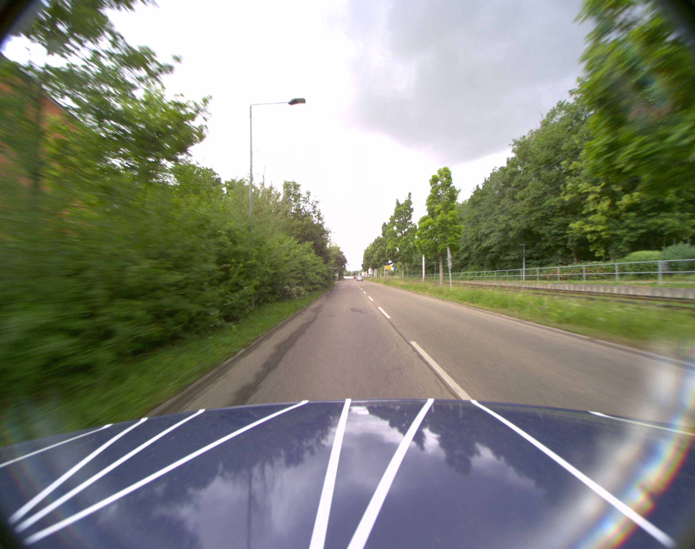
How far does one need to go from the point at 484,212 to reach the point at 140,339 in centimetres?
3645

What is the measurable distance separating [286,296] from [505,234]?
86.9ft

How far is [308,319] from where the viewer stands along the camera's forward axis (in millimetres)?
9505

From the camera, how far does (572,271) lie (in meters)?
21.4

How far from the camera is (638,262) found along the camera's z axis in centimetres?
1600

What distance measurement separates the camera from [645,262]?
1566 centimetres

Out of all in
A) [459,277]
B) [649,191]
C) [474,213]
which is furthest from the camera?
[459,277]

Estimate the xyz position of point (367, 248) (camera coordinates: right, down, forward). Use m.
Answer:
(4.35, -6.67, 57.11)

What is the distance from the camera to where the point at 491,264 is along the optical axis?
36.2 meters

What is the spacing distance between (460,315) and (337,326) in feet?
16.1

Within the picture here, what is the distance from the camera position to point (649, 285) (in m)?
13.1

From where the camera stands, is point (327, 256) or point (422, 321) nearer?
point (422, 321)

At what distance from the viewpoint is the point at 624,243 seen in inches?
703

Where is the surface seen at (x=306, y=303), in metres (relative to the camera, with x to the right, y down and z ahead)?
(-2.15, 1.32, 12.51)

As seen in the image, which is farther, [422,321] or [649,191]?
[422,321]

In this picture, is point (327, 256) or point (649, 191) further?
point (327, 256)

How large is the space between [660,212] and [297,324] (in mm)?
25696

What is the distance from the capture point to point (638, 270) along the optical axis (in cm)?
1615

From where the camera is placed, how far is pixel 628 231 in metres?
17.7

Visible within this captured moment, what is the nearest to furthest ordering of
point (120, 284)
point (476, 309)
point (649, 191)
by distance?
1. point (120, 284)
2. point (649, 191)
3. point (476, 309)

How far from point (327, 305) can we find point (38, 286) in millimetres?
11830

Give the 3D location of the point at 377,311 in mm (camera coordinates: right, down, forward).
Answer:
(1295, 1550, 11149)

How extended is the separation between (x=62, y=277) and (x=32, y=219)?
72 cm
